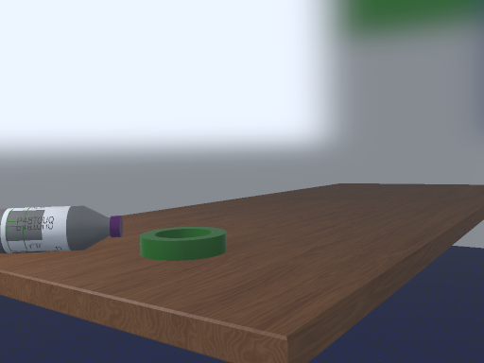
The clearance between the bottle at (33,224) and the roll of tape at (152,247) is 3.4 cm.
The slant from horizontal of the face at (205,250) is 90 deg.
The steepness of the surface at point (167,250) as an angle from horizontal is 90 deg.
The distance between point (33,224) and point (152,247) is 16.9 cm.
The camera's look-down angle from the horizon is 3 deg.
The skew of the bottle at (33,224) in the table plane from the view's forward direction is 84 deg.
